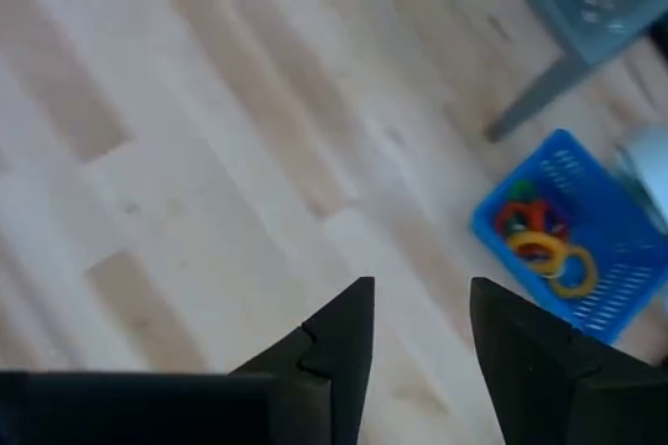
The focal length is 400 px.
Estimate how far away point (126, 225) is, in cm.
32.8
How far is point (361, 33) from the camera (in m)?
0.38
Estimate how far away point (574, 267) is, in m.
0.38
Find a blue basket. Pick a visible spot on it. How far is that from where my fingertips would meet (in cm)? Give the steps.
Where the fingertips would meet: at (426, 292), depth ~ 10.9 cm
Blue basket: at (636, 255), depth ~ 36.7 cm
Ahead = object depth - fingertip depth = 36.7 - 10.9 = 25.8 cm
Right of the fingertips ~ 21.8 cm
Down from the fingertips ~ 1.1 cm
Distance = sqrt(ahead**2 + right**2 + down**2) = sqrt(25.8**2 + 21.8**2 + 1.1**2) = 33.8 cm
